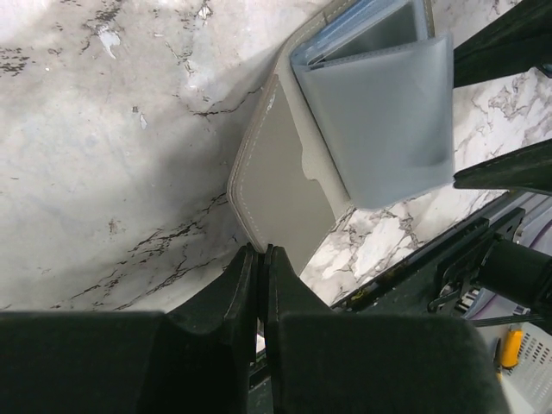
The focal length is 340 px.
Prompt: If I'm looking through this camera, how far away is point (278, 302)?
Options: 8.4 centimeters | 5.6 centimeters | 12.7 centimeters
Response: 8.4 centimeters

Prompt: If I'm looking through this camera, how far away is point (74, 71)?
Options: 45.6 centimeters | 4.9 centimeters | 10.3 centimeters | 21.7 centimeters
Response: 10.3 centimeters

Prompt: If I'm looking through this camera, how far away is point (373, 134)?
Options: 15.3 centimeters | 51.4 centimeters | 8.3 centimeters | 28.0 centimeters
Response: 15.3 centimeters

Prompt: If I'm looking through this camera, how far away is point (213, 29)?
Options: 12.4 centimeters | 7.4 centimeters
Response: 12.4 centimeters

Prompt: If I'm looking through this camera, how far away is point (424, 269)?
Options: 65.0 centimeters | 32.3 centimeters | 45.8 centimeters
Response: 32.3 centimeters

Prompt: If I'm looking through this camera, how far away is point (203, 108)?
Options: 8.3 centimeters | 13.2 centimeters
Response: 13.2 centimeters

